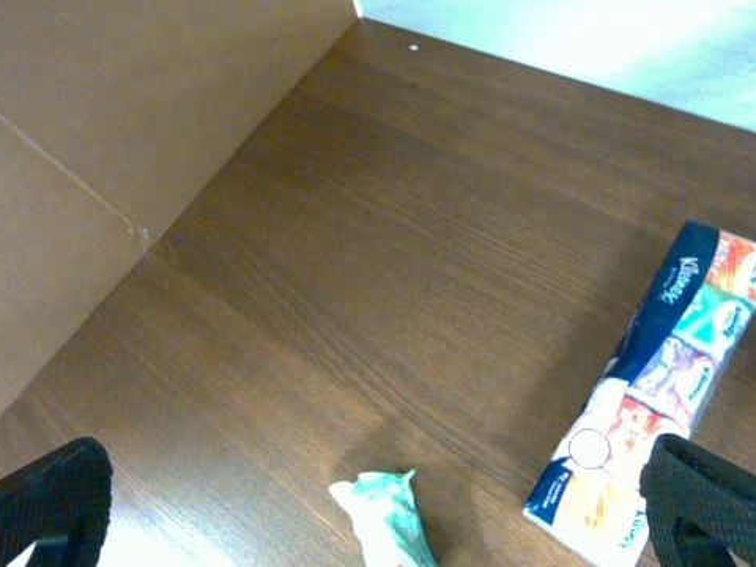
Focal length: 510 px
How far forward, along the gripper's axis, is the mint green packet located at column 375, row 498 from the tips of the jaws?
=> 19.8 cm
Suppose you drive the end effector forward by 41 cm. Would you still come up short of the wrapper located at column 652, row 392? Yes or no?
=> No
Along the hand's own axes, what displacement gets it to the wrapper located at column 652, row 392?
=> Right 18.0 cm, down 15.3 cm and forward 21.7 cm
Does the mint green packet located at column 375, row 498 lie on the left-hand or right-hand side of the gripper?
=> Left
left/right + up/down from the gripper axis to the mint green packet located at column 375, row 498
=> Left 1.5 cm and down 23.5 cm
